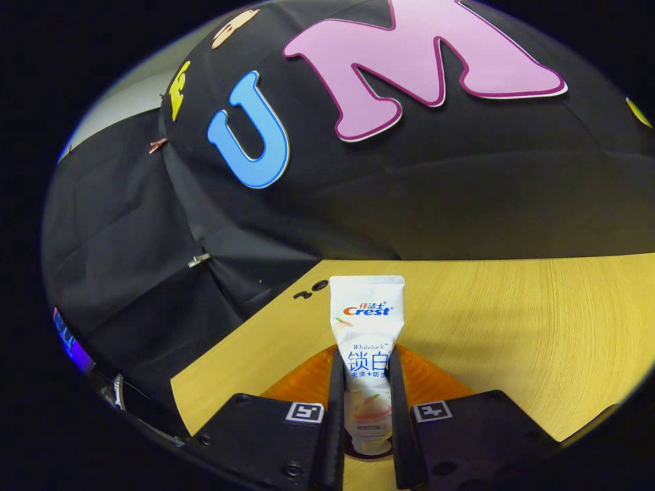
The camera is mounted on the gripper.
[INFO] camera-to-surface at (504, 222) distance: 264 mm
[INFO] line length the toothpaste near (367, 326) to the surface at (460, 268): 340 mm
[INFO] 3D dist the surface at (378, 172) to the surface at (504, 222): 234 mm
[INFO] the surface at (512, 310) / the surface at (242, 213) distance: 845 mm
